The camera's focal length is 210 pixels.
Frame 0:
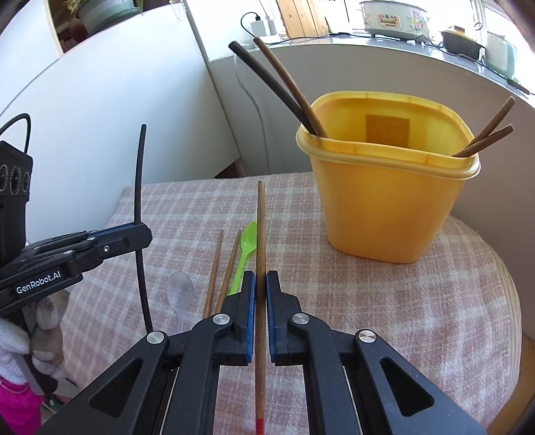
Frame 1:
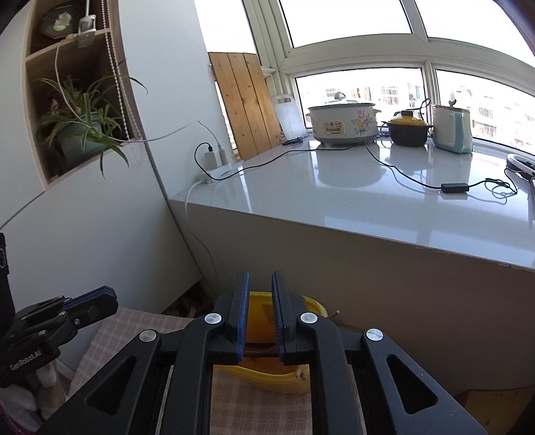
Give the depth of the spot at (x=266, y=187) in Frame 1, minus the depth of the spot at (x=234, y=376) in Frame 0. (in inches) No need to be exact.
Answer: 13 inches
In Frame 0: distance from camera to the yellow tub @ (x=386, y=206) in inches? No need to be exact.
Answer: 6 inches
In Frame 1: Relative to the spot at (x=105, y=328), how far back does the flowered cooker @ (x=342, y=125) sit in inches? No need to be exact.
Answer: 10 inches
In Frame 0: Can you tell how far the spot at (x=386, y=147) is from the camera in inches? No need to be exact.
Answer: 4 inches
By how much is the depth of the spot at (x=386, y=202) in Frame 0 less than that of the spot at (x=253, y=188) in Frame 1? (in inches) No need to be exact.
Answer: 14 inches
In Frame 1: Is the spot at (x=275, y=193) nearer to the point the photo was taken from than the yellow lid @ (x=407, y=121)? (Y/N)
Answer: Y
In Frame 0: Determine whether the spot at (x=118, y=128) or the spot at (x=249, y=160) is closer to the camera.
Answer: the spot at (x=118, y=128)
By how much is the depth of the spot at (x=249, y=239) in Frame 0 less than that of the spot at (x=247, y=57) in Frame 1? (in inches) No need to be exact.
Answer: 18 inches
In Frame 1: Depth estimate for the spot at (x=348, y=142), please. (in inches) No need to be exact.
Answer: 26 inches
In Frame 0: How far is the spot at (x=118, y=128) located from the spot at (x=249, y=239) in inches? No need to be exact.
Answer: 15 inches
